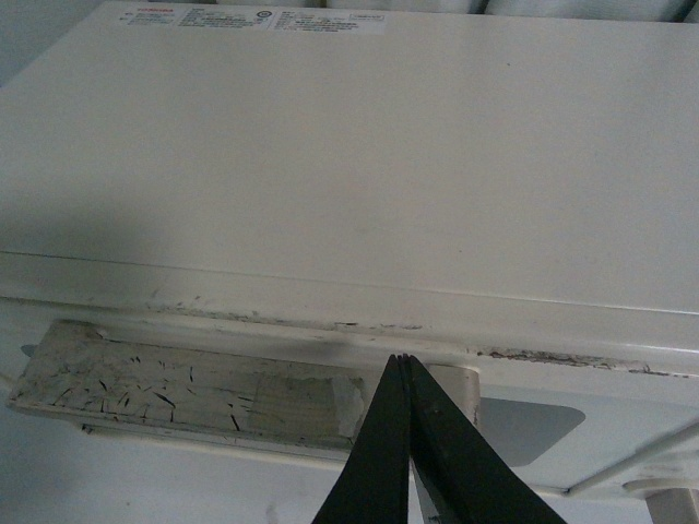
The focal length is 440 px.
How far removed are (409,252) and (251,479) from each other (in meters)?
0.216

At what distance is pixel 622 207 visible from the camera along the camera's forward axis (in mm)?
140

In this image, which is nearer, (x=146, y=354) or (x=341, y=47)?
(x=146, y=354)

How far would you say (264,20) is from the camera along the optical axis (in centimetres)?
23.1

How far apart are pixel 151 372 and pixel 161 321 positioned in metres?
0.016

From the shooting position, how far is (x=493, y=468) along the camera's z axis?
0.066 m

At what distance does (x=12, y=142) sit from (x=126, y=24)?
10.4 cm

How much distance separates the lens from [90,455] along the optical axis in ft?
0.930

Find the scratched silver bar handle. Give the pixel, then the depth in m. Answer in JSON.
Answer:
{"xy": [187, 383], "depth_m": 0.123}

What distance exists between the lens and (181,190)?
14.8 cm

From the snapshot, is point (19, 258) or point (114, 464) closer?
point (19, 258)

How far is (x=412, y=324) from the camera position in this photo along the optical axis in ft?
0.377

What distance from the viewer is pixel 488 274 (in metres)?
0.124

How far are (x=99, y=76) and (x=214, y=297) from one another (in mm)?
145

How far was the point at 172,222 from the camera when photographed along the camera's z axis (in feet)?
0.456

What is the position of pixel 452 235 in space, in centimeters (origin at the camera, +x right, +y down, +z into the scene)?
(3.1, -1.0, 13.3)

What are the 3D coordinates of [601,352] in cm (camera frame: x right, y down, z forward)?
(6.6, 2.2, 11.3)

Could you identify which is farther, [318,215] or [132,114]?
[132,114]
